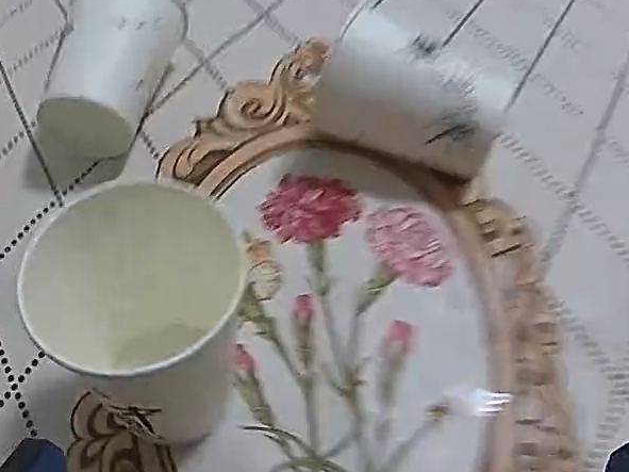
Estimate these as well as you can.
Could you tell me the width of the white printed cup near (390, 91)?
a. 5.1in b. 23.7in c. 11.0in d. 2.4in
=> d.
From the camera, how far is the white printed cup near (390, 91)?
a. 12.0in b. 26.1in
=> a.
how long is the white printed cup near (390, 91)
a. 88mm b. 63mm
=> a.
